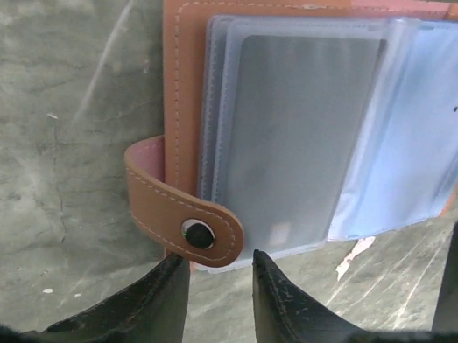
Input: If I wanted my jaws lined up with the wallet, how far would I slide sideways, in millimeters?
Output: For the wallet: 40 mm to the right.
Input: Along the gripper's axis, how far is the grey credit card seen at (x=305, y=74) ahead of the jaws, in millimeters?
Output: 25 mm in the pointing direction.
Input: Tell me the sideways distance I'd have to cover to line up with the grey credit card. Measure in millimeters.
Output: Best guess: 27 mm to the right.
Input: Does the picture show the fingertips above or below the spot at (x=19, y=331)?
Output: In the picture, the fingertips are above the spot at (x=19, y=331).
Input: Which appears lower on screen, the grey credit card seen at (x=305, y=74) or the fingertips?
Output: The fingertips are lower in the picture.
